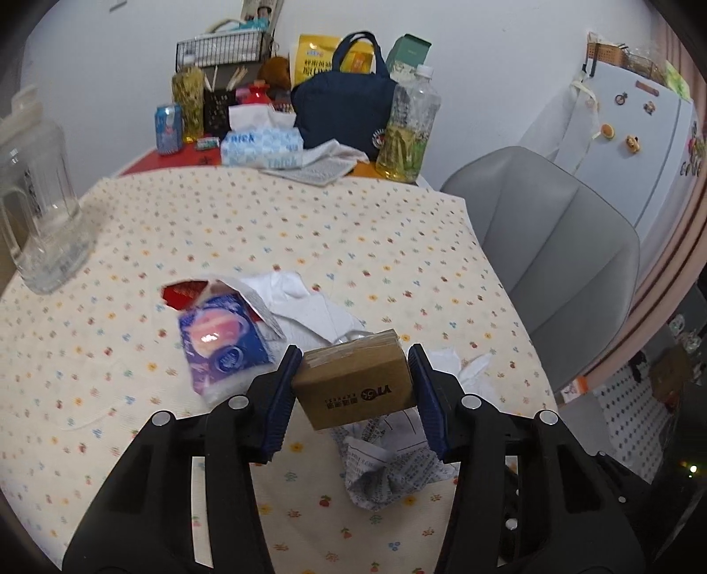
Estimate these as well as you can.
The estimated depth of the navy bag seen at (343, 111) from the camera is forty-six centimetres.
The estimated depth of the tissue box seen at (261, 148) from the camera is thirty-eight centimetres.
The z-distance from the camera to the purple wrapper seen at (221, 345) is sixteen centimetres.
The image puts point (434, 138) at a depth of eighty-four centimetres.
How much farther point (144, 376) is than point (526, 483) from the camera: ten centimetres.
